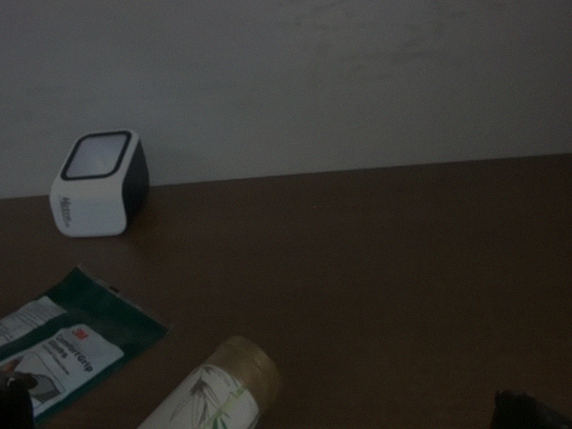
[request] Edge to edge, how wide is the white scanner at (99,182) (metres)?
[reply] The white scanner at (99,182): about 0.116 metres.
